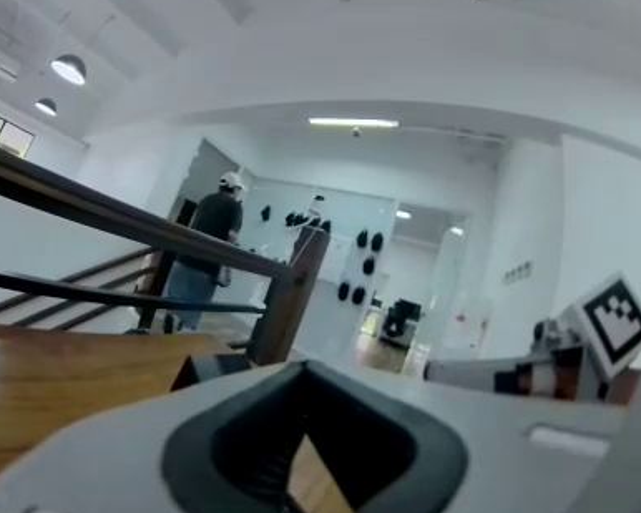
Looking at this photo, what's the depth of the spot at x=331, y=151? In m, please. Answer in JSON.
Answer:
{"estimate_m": 3.791}
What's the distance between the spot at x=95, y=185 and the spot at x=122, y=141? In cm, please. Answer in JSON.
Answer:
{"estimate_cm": 91.6}
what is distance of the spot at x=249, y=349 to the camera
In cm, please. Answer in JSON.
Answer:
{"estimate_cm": 120.0}
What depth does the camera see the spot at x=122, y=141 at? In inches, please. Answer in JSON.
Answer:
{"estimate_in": 131.1}
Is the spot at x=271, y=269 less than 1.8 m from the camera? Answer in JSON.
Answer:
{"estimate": true}
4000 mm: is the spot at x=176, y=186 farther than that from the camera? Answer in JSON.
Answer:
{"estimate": false}
